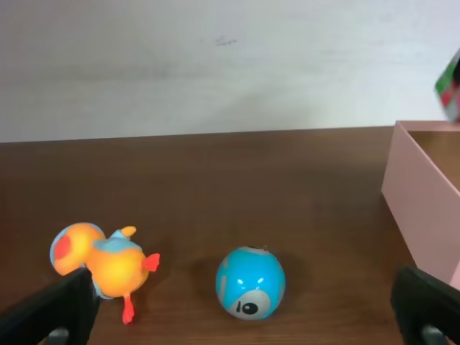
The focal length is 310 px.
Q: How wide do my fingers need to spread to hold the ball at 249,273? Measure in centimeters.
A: Probably around 5.6cm.
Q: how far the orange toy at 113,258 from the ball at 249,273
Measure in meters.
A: Looks like 0.123m.
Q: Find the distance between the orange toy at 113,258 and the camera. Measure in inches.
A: Depth: 10.7in.
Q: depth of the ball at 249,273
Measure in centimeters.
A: Approximately 24.4cm.
